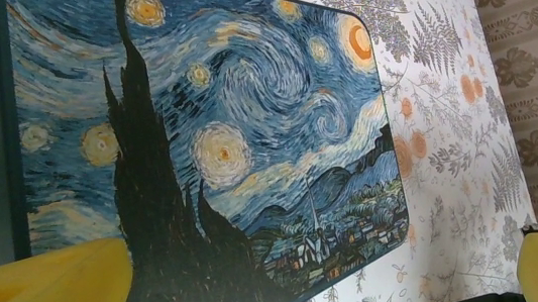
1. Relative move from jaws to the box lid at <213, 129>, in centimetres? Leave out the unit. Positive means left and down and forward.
[+3.8, -0.5, +5.1]
